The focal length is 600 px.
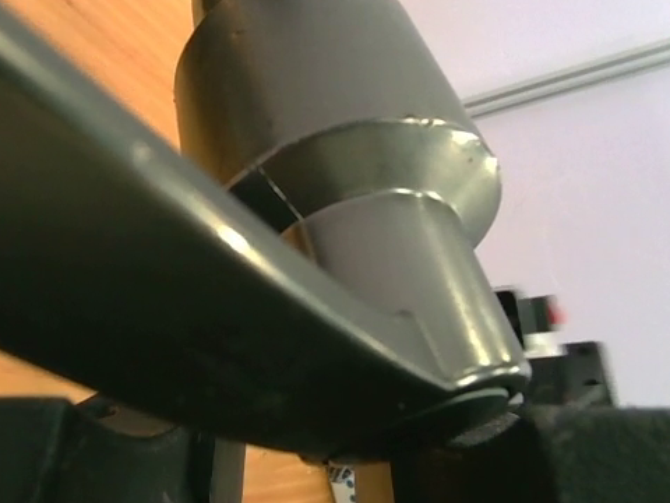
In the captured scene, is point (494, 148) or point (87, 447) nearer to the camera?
point (87, 447)

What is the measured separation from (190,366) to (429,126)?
0.134 feet

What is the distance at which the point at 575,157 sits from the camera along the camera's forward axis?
0.939 m

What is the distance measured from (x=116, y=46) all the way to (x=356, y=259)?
42.8 cm

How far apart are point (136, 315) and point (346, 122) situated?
1.40 inches

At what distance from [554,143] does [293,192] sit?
0.974 metres

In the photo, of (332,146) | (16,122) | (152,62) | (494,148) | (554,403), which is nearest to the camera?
(16,122)

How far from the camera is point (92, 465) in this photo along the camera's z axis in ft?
0.106

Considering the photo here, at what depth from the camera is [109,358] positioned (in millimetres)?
40

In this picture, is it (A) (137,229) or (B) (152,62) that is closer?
(A) (137,229)

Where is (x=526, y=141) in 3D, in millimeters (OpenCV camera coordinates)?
(307, -177, 979)

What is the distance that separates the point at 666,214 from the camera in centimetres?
86.5

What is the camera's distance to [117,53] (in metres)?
0.429

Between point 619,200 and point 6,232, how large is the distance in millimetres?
968

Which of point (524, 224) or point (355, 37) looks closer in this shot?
point (355, 37)

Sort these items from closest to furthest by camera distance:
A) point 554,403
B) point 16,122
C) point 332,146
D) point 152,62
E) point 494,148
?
1. point 16,122
2. point 332,146
3. point 554,403
4. point 152,62
5. point 494,148

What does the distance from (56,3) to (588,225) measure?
30.46 inches

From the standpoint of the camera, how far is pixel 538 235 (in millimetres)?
928

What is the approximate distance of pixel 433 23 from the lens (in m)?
0.838

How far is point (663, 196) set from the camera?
2.862 feet

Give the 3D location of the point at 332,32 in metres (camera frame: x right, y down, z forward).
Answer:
(0.000, -0.026, 0.071)

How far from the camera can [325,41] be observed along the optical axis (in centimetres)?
7.0

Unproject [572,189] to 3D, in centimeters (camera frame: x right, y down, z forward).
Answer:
(35.9, -9.5, 92.8)
